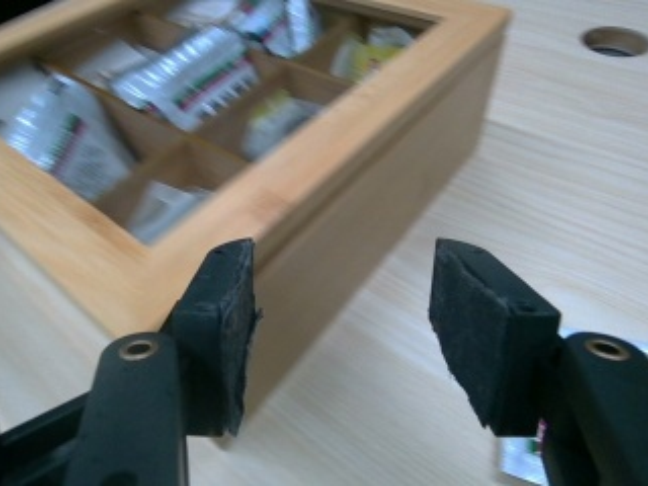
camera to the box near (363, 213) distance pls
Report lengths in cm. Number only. 18.5
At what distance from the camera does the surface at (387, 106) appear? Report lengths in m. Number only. 0.171
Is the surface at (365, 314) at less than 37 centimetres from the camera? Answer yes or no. Yes
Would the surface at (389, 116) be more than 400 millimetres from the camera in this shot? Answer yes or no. No
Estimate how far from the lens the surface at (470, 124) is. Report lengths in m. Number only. 0.252
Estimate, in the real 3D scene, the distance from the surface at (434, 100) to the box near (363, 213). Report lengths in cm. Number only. 5.9
